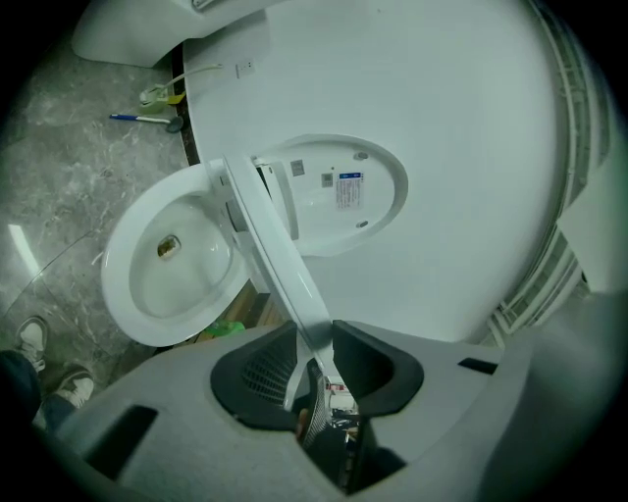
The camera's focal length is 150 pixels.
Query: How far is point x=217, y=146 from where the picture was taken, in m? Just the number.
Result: 0.522
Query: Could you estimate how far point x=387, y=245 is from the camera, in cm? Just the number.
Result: 68.3
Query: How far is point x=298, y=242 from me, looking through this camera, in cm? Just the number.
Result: 59.5
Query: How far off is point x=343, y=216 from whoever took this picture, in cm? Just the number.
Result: 56.3
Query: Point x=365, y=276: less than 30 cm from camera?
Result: no
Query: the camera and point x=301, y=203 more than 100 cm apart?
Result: no
